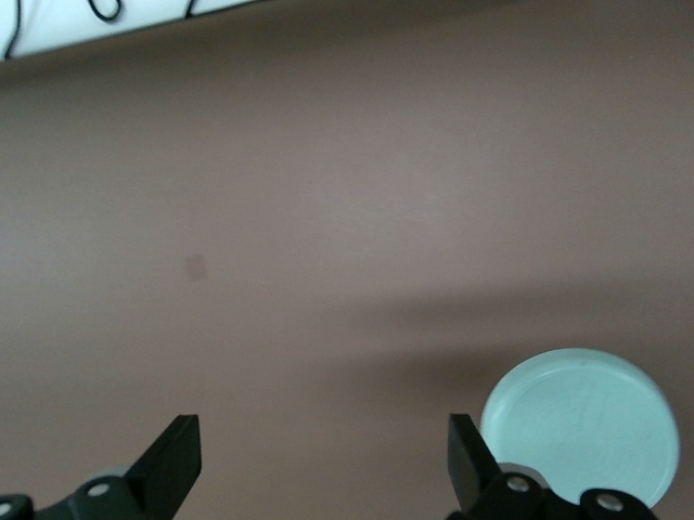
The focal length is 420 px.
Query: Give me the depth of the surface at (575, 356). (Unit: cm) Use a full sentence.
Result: The surface at (575, 356) appears at a camera distance of 41.3 cm.
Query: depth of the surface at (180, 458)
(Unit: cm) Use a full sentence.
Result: Relative to the camera, the surface at (180, 458) sits at a depth of 13.4 cm.
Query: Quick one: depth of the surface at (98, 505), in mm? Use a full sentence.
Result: Relative to the camera, the surface at (98, 505) sits at a depth of 98 mm.
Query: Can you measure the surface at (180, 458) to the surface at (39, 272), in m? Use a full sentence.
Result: The segment joining the surface at (180, 458) and the surface at (39, 272) has a length of 0.532 m.
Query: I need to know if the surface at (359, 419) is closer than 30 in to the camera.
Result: Yes.
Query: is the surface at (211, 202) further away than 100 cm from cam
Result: No.
